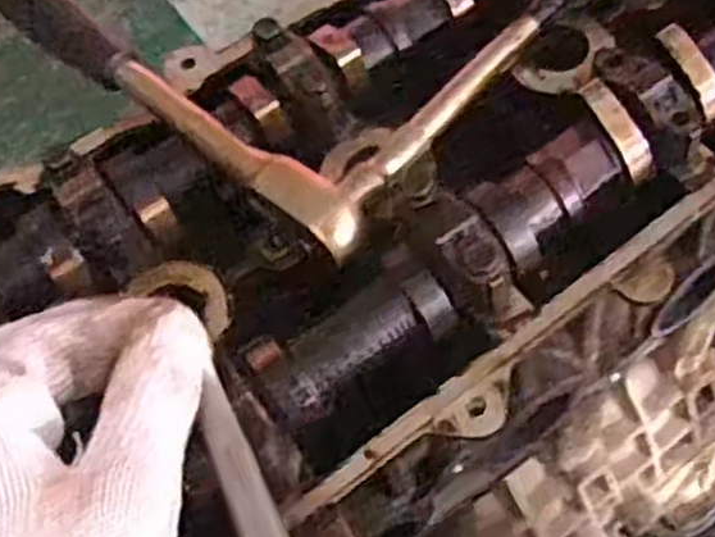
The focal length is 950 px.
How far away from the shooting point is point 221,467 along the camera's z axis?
0.270 meters

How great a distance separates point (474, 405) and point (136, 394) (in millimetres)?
105

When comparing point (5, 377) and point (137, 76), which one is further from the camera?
point (137, 76)

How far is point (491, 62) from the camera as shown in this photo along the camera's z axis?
0.342 metres

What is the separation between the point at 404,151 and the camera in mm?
327

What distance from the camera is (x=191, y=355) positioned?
273 millimetres

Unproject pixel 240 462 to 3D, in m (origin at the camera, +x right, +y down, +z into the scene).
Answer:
(-0.032, 0.053, 0.269)

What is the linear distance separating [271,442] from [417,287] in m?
0.065

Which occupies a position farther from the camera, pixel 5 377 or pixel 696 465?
pixel 696 465

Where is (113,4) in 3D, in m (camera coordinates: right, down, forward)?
(-0.287, -0.312, 1.133)

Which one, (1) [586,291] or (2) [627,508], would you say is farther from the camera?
(2) [627,508]

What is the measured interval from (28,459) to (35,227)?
0.119 meters

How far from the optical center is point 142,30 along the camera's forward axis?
113.4 centimetres

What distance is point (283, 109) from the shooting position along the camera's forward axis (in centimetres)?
34.3

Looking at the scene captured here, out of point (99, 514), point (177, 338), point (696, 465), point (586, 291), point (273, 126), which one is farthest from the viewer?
point (696, 465)

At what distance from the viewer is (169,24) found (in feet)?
3.724

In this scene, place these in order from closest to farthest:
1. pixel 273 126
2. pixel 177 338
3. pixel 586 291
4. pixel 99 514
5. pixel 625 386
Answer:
pixel 99 514 < pixel 177 338 < pixel 586 291 < pixel 273 126 < pixel 625 386

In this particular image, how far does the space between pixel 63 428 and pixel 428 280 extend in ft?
0.377

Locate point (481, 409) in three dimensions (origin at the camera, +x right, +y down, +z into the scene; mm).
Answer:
(39, 44, 297)

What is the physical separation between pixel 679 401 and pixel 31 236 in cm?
39.4

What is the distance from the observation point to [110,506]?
0.234 metres

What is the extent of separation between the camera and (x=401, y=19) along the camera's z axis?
14.23 inches

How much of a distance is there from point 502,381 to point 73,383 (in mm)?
127
